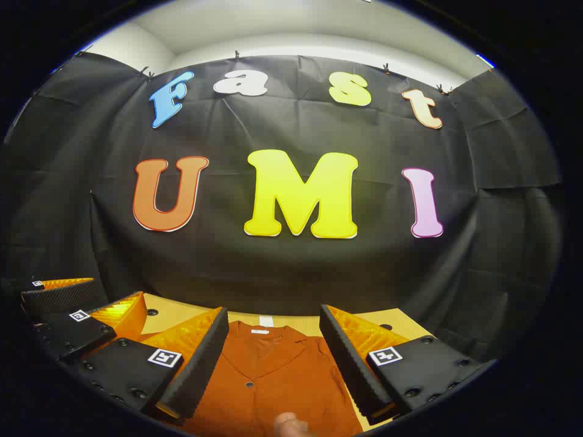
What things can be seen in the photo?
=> Colourful letters, black cloth backdrop, orange-brown garment, gripper fingers, table
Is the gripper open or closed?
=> The gripper is open, with a wide gap between its fingers.
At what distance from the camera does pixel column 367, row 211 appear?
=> 61.2 cm
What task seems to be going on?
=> It looks like a garment laid out on a table is about to be handled, perhaps folded.
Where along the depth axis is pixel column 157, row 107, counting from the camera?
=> 55.6 cm
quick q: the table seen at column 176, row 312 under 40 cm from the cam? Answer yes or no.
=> No
